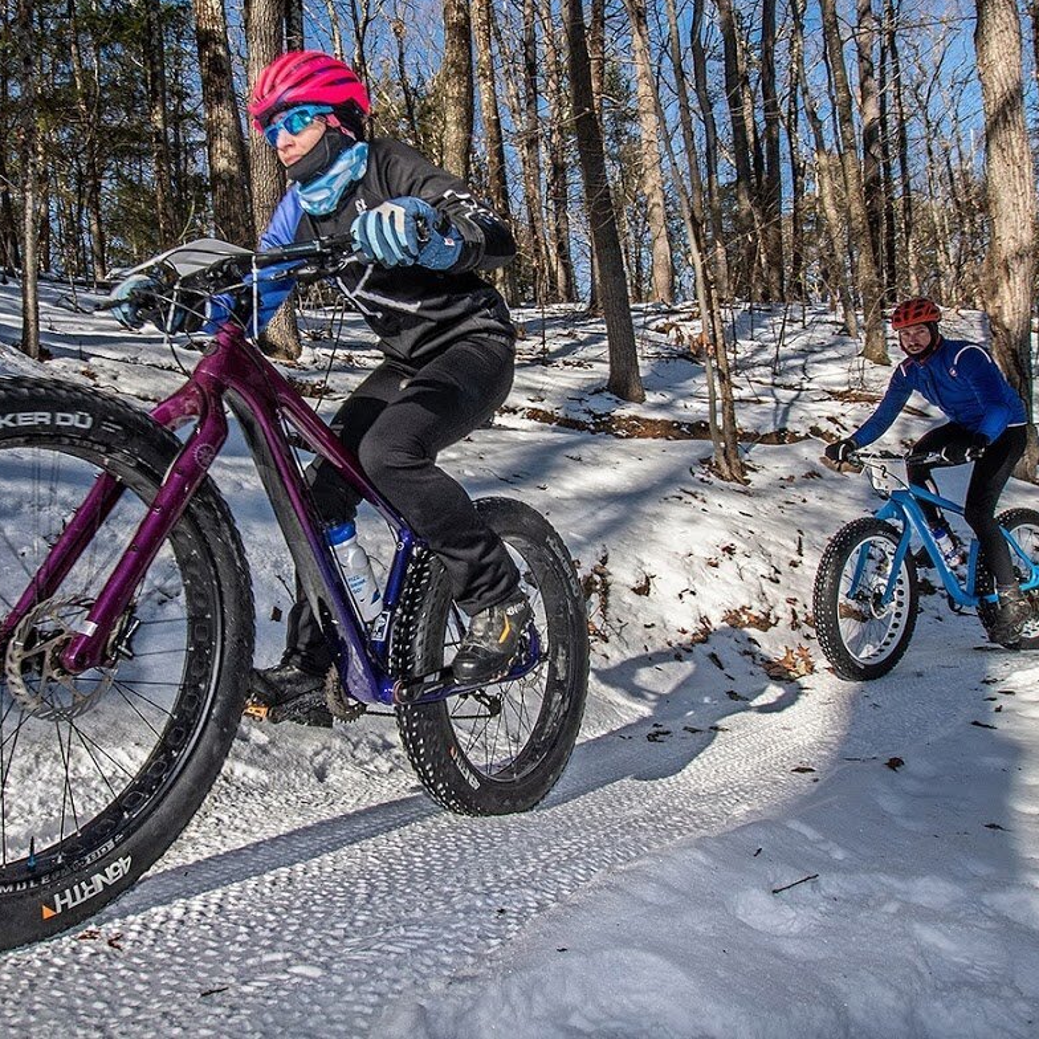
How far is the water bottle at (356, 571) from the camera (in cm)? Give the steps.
Endpoints: (338, 523), (374, 619)
True size ≈ 30.0 cm
Apparent size = √((374 - 338)² + (619 - 523)²) = 103 px
Focal length ≈ 840 px
Depth = focal length · true size / apparent size = 840 · 30.0 / 103 = 244.7 cm
